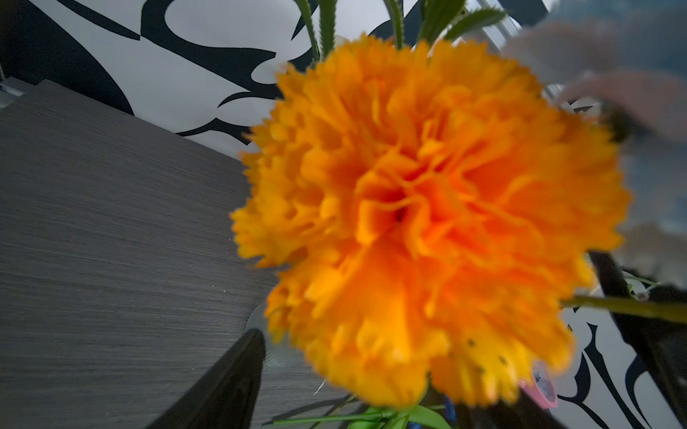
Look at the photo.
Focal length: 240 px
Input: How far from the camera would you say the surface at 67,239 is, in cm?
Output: It's roughly 25.4 cm from the lens.
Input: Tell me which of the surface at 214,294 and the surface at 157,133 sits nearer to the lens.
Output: The surface at 214,294 sits closer.
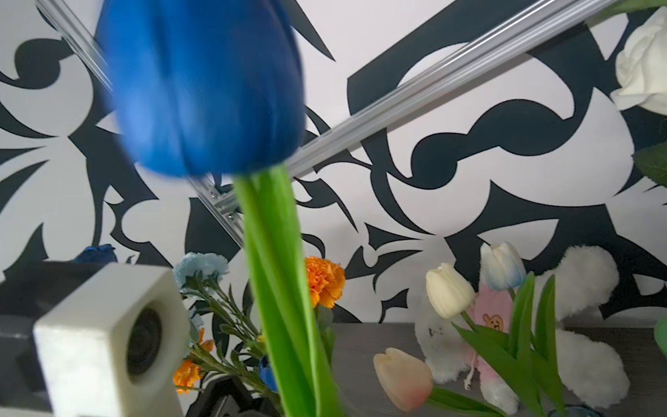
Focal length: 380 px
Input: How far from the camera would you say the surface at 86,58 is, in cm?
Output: It's roughly 78.6 cm from the lens.
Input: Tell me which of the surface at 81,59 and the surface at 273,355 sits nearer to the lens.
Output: The surface at 273,355 sits closer.
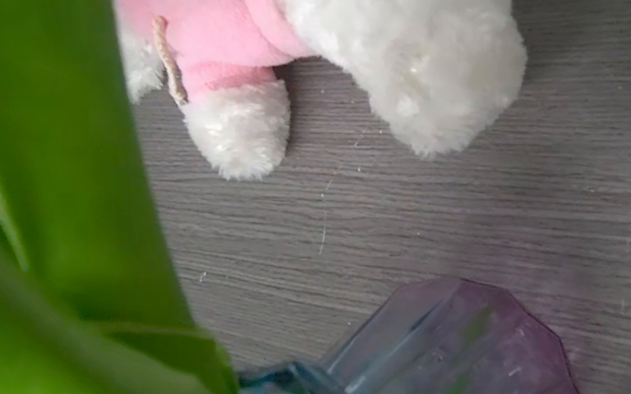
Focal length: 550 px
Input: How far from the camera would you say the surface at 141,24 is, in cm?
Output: It's roughly 30.0 cm from the lens.
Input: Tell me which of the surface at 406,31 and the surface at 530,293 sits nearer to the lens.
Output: The surface at 406,31 sits closer.
